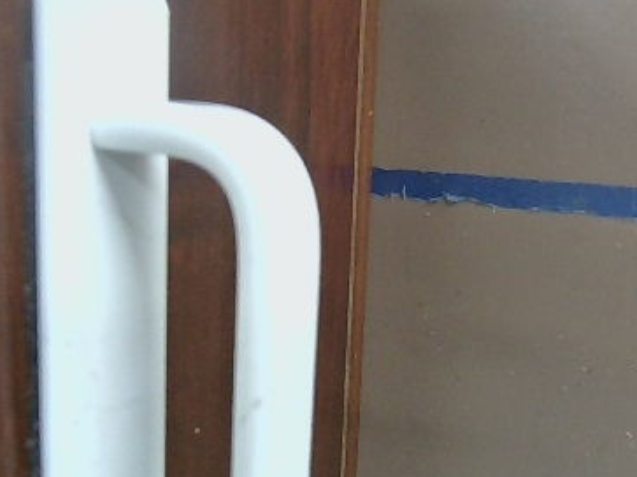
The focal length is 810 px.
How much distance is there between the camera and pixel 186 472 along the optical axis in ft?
0.52

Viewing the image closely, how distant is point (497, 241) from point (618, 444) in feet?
0.24

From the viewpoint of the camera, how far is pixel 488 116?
0.839ft

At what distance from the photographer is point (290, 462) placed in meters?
0.11

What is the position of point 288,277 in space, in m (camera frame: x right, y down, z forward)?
(-0.004, 0.005, 0.108)

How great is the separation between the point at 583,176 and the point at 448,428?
0.10 metres

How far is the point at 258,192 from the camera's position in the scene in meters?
0.11

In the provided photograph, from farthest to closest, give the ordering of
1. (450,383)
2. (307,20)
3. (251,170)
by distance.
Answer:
(450,383) > (307,20) > (251,170)

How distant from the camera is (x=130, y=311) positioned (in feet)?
0.40

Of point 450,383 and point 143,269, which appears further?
point 450,383

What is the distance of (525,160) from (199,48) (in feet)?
0.43

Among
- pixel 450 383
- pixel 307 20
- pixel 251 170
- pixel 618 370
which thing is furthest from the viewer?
pixel 450 383

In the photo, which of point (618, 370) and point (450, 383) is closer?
point (618, 370)

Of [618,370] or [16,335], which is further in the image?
[618,370]

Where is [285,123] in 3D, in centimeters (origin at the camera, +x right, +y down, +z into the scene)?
(-0.9, -2.9, 20.9)

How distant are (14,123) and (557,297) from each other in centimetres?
18.9

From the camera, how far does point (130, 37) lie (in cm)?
12.1

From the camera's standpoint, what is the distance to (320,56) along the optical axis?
22.8cm

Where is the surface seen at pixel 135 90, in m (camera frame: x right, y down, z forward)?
(-0.027, -0.022, 0.122)

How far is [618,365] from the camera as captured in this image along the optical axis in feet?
0.81

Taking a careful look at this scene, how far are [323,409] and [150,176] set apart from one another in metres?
0.15

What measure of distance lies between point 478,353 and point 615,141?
81 mm

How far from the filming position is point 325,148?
0.24 meters
